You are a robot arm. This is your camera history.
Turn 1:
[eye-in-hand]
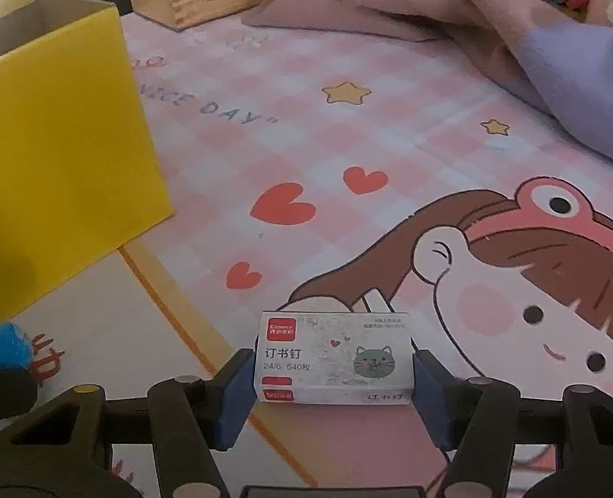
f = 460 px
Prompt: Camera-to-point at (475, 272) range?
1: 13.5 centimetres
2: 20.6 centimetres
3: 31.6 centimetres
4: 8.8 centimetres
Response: 2

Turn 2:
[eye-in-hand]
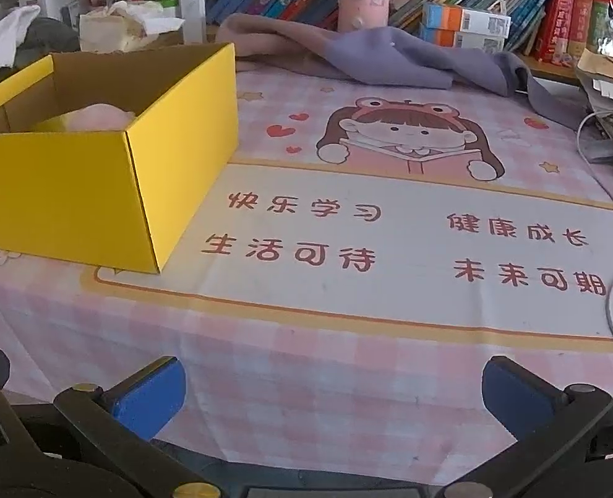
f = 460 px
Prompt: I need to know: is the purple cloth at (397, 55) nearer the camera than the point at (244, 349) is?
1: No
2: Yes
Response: 1

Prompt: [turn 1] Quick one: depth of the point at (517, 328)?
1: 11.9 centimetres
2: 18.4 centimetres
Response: 2

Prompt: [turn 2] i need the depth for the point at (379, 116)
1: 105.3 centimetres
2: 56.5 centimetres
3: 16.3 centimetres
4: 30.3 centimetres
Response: 2

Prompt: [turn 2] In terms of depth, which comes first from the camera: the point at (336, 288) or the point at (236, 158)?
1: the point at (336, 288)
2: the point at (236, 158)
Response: 1

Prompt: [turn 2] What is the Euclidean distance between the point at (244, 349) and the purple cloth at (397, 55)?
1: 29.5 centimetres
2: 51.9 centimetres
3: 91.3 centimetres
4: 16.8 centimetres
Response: 2

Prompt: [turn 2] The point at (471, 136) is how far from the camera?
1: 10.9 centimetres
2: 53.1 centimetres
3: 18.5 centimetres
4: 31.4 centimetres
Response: 2

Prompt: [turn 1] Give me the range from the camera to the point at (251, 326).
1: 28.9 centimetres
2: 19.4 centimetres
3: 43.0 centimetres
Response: 2

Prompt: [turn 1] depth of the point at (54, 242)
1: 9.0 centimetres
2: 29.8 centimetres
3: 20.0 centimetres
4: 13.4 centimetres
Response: 3

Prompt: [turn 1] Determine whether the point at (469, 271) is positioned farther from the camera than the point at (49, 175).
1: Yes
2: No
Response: 1

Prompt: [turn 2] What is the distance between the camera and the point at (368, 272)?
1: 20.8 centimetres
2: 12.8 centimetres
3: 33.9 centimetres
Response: 3

